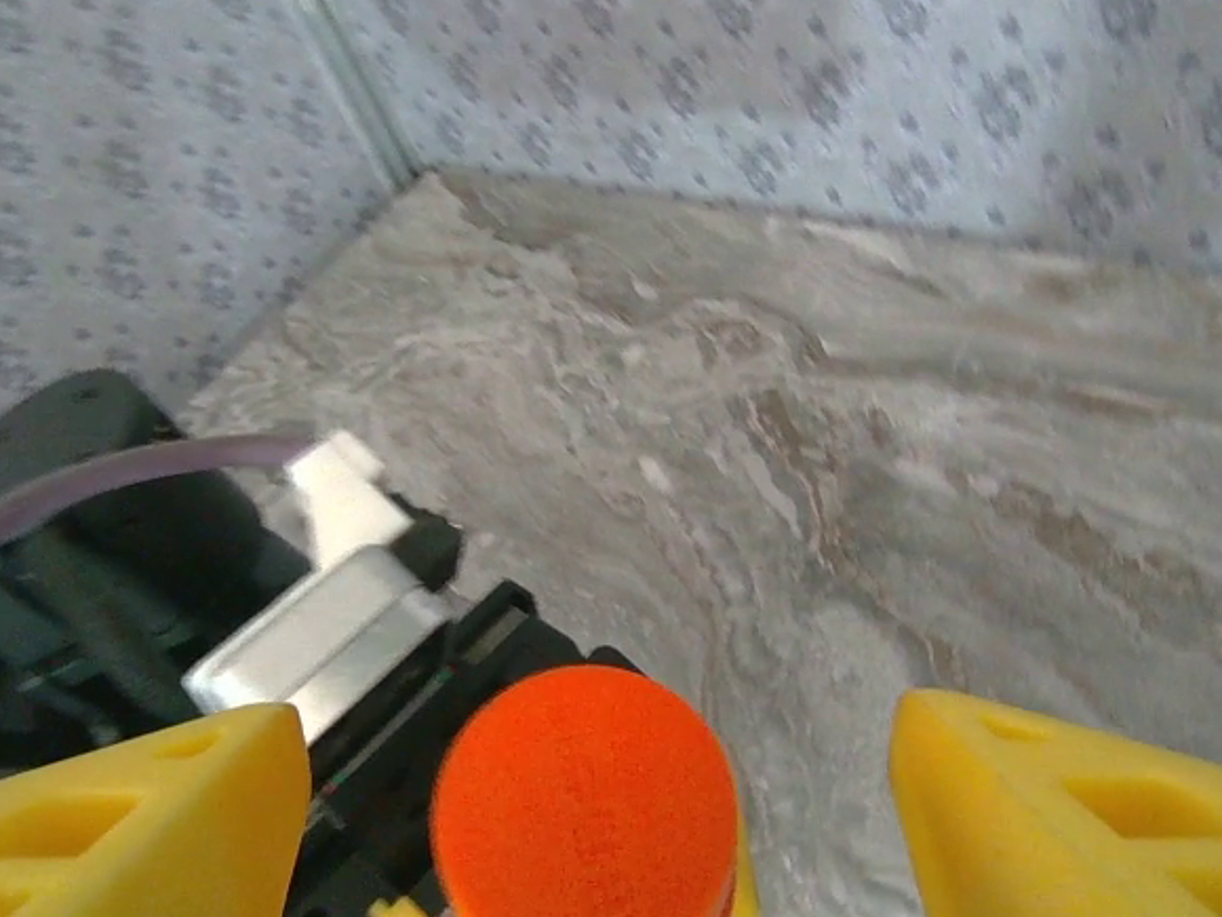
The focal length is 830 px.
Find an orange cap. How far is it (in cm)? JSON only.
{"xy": [582, 808], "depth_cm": 12.6}
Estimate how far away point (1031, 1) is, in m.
0.45
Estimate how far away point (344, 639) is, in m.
0.15
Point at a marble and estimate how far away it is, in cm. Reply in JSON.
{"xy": [826, 466], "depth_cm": 48.3}
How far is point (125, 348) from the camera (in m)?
0.73
